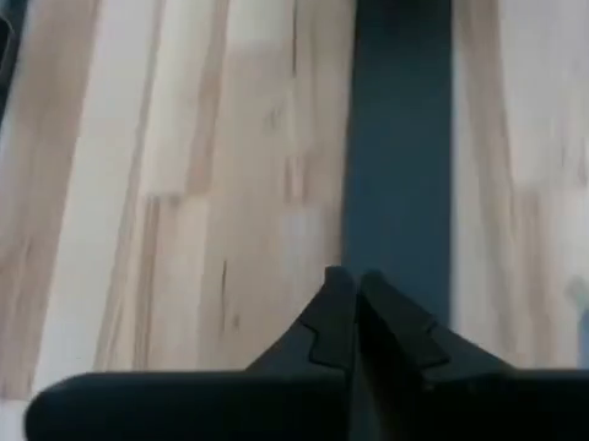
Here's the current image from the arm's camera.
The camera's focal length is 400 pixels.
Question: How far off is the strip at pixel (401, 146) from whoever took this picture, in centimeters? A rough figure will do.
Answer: 23 cm

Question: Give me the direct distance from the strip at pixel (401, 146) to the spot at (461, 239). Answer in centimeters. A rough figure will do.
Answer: 6 cm

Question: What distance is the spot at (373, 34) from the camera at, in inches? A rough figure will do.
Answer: 10 in

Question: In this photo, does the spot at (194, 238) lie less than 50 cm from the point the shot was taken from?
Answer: yep

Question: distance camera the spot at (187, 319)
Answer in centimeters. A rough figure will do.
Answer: 22 cm

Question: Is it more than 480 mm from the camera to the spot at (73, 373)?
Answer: nope

